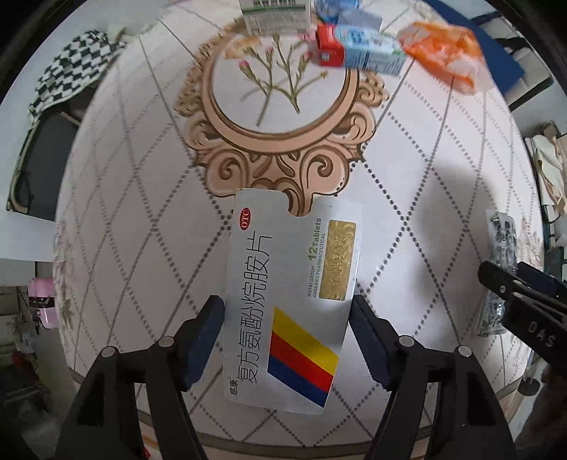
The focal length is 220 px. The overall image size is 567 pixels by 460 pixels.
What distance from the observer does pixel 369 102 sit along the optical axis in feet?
0.562

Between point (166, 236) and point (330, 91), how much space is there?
8.27 inches

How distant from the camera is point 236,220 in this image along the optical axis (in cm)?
10.8

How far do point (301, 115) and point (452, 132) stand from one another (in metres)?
0.169

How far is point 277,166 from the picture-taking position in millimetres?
174

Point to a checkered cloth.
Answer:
[71,78]

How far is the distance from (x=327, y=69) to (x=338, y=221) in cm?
19.2

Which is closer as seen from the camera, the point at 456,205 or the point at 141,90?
the point at 456,205

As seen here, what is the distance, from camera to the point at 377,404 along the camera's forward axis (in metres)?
0.151

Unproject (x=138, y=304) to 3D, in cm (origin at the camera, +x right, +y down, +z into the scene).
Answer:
(-14.8, 6.5, 17.6)

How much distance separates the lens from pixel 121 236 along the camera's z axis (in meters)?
0.182

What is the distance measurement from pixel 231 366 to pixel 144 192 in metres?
0.181

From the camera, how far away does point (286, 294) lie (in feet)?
0.343

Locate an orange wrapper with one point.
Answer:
[442,57]

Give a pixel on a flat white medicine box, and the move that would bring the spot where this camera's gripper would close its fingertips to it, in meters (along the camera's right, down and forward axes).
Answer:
(291,283), offset (0.003, -0.014, -0.026)

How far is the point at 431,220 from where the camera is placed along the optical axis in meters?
0.159

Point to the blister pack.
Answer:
[500,247]

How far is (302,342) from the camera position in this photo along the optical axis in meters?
0.104

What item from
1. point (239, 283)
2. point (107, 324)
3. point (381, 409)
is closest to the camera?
point (239, 283)

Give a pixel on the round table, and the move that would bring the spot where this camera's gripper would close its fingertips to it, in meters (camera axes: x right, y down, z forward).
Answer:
(141, 176), offset (-0.151, -0.102, 0.054)

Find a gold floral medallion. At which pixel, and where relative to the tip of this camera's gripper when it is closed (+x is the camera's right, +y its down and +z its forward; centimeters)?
(283, 105), offset (-0.1, -16.2, 4.7)

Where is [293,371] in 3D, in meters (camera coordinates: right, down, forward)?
(0.005, 0.072, 0.104)
